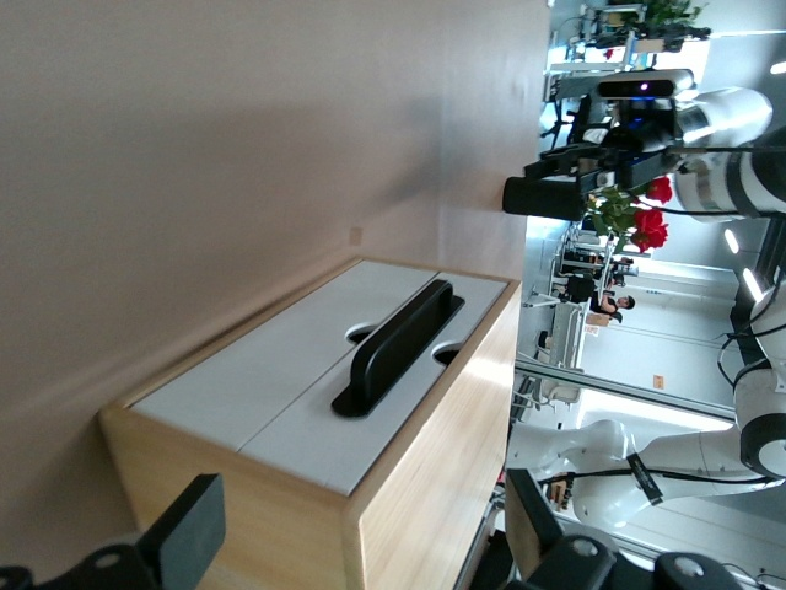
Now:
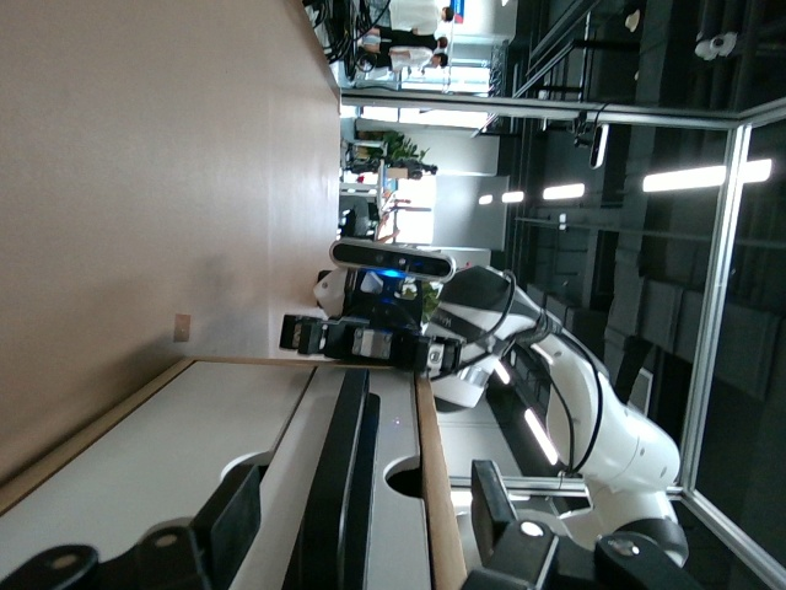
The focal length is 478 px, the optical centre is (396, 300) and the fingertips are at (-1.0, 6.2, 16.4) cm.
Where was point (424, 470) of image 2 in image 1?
[460, 350]
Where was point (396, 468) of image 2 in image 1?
[444, 348]
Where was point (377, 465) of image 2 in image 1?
[432, 344]
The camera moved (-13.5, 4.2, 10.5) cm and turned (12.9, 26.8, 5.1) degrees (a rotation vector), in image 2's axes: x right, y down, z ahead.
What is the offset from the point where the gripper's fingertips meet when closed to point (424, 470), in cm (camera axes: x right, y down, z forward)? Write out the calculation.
Same point in image 1: (460, 350)
Lens distortion: small
Corrected for the turn = (460, 350) rotated by (-12.9, -26.8, -5.1) degrees = (237, 475)
Parallax in x = 237 - 424 = -187 px
Pixels from centre = 237 - 396 = -159 px
Depth = (focal length * move right - pixels from centre * move ahead) / parallax = (478 * (-13.5) - (-159) * 10.5) / (-187) = (-6453 - (-1669.5)) / (-187) = -4783.5 / (-187) = 25.6 cm
Right of the camera = (x - centre x) * depth / focal length = (424 - 396) * 25.6 / 478 = 1.5 cm
Down from the camera = (y - centre y) * depth / focal length = (470 - 300) * 25.6 / 478 = 9.1 cm
From the fingertips = (right, down, depth) - fingertips = (1.5, 9.1, 25.6) - (-1.0, 6.2, 16.4) = (2.5, 2.9, 9.2) cm
Would closing now pinch that exact spot? no
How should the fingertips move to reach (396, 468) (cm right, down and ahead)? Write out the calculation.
Same point in image 1: (444, 348)
Lens distortion: small
Corrected for the turn = (444, 348) rotated by (-12.9, -26.8, -5.1) degrees = (218, 476)
Parallax in x = 218 - 396 = -178 px
Pixels from centre = 218 - 396 = -178 px
Depth = (focal length * move right - pixels from centre * move ahead) / parallax = (478 * (-13.5) - (-178) * 10.5) / (-178) = (-6453 - (-1869)) / (-178) = -4584 / (-178) = 25.8 cm
Right of the camera = (x - centre x) * depth / focal length = (396 - 396) * 25.8 / 478 = 0.0 cm
Down from the camera = (y - centre y) * depth / focal length = (468 - 300) * 25.8 / 478 = 9.1 cm
From the fingertips = (right, down, depth) - fingertips = (0.0, 9.1, 25.8) - (-1.0, 6.2, 16.4) = (1.0, 2.9, 9.4) cm
Would closing now pinch that exact spot? no
